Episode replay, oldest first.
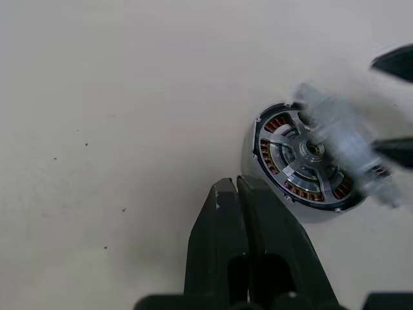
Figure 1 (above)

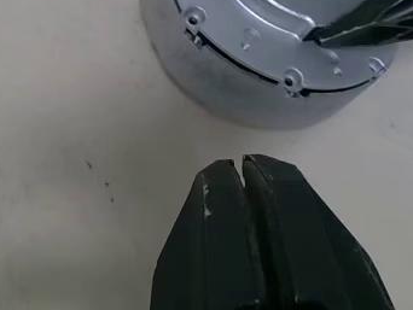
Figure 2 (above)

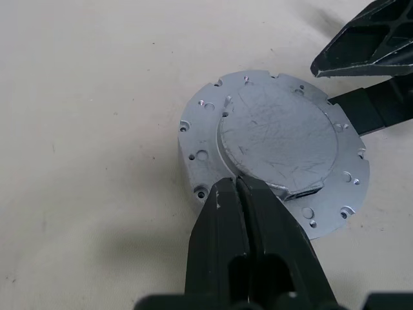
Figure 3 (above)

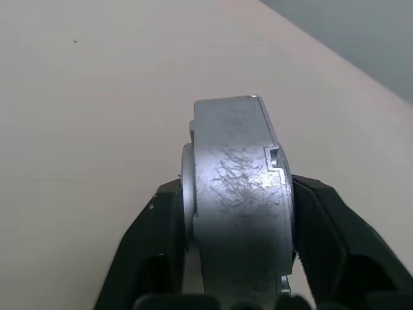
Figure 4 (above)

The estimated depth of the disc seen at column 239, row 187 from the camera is 0.080 m.
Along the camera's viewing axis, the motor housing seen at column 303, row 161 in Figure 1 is 0.171 m out.
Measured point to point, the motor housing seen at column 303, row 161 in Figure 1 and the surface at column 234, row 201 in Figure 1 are 0.109 m apart.
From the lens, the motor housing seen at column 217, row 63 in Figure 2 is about 0.144 m away.
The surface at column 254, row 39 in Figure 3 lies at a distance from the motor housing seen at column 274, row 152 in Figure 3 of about 0.128 m.
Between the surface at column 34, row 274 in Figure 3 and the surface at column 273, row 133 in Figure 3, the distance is 0.123 m.
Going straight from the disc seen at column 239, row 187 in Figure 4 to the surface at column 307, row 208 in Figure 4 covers 0.022 m.
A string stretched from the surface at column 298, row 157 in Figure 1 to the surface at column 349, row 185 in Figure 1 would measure 0.037 m.
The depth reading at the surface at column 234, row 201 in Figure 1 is 0.078 m.
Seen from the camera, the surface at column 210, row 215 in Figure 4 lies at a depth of 0.077 m.
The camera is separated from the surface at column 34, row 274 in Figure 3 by 0.110 m.
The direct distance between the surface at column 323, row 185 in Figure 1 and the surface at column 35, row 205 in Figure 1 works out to 0.179 m.
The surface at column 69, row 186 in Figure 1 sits 0.158 m from the camera.
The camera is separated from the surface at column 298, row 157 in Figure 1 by 0.172 m.
